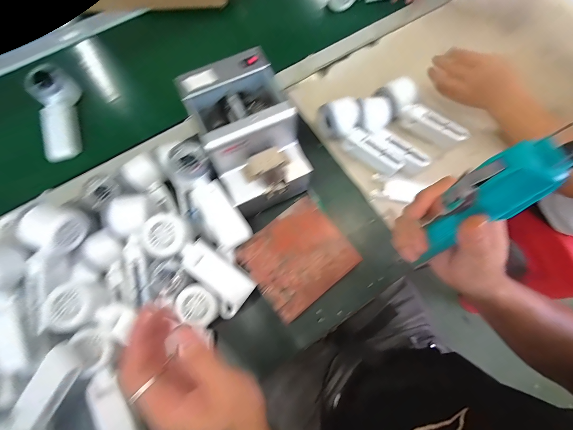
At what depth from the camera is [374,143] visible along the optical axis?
1.461 ft

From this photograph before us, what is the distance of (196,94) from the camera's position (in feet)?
1.147

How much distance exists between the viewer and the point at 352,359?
1.618 ft

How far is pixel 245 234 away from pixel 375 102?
311 mm

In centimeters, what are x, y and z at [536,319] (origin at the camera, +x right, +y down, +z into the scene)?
(26.9, 11.3, 29.0)

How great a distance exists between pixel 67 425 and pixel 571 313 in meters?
0.664

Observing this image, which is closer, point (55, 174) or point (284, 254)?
point (284, 254)

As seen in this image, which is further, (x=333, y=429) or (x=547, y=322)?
(x=333, y=429)

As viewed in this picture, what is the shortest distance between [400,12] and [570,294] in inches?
33.88

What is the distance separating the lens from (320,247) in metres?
0.401

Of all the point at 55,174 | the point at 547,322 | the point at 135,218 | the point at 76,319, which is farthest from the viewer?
the point at 55,174

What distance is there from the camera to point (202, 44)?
0.666 metres

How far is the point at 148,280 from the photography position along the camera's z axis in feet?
1.252

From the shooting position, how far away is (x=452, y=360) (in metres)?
0.462

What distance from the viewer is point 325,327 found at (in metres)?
0.412

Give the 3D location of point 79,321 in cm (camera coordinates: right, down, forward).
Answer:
(-26.1, 13.4, 33.9)

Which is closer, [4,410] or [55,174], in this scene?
[4,410]

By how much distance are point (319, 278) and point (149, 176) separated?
0.311m

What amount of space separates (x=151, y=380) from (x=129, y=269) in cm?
20.4

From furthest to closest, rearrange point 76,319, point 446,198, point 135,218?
point 135,218
point 76,319
point 446,198

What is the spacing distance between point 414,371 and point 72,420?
1.733ft

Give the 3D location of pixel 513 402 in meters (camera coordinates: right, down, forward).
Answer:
(0.346, 0.287, 0.411)

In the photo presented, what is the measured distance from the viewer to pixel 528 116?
425mm
